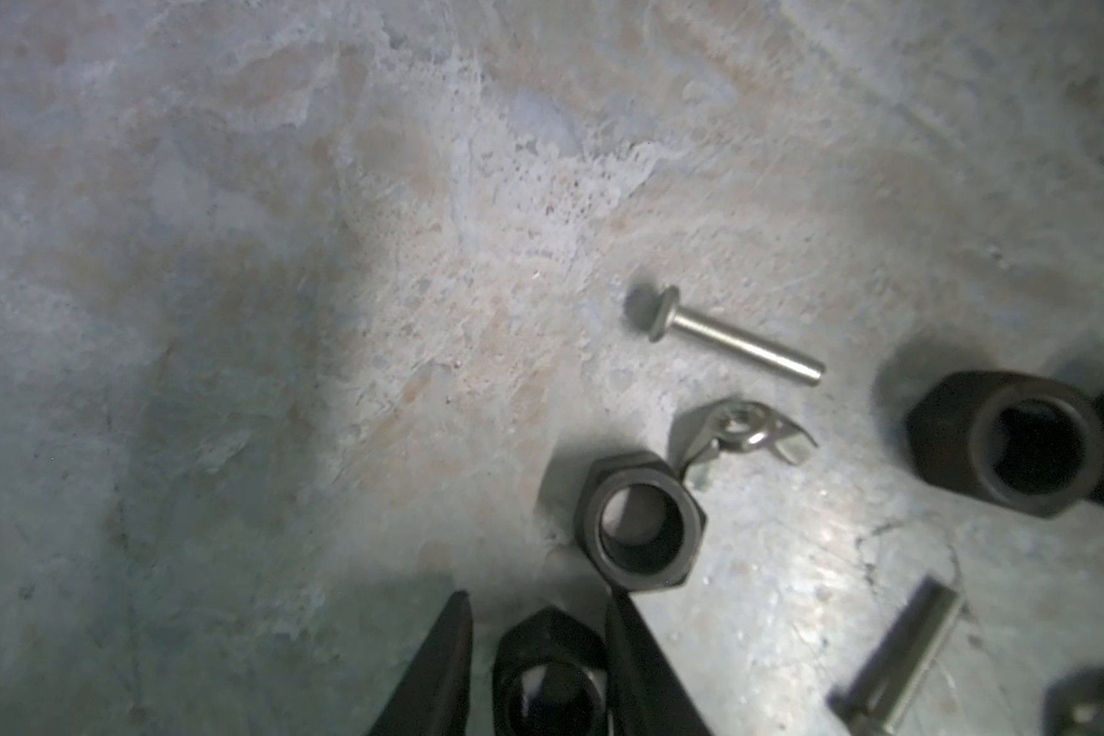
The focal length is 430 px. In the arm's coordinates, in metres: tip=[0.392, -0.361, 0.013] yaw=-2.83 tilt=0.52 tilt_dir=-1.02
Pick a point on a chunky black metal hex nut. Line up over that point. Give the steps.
Chunky black metal hex nut: at (550, 680)
Where the gripper would land: (535, 601)
Gap right in the image ≈ 0.004 m
Gap up in the image ≈ -0.010 m
Image right, in the arm's axes = (cos(yaw), sin(yaw)) = (cos(-2.83), sin(-2.83)) = (-0.952, -0.307)
Image up, in the arm's axes = (-sin(yaw), cos(yaw)) = (0.307, -0.952)
Move = gap right · image right + gap up · image up = 0.004 · (-0.952, -0.307) + (-0.010) · (0.307, -0.952) = (-0.007, 0.008) m
Target = tip + move = (0.392, -0.361) + (-0.007, 0.008) = (0.385, -0.353) m
Distance to move = √((-0.007)² + 0.008²) = 0.011 m
Already lined up (within 0.02 m)? 0.011 < 0.02, so yes
